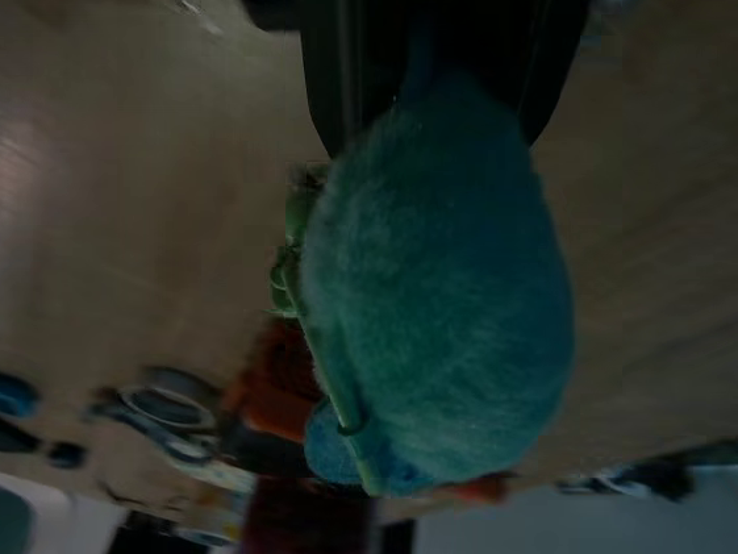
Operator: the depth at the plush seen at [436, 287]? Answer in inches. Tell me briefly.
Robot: Measured from the camera, the plush seen at [436, 287] is 2.5 in away.
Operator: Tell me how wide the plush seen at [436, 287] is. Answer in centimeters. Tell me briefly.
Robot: Measured across, the plush seen at [436, 287] comes to 3.6 cm.
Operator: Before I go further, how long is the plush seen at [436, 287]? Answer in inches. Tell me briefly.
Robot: The real-world length of the plush seen at [436, 287] comes to approximately 2.1 in.
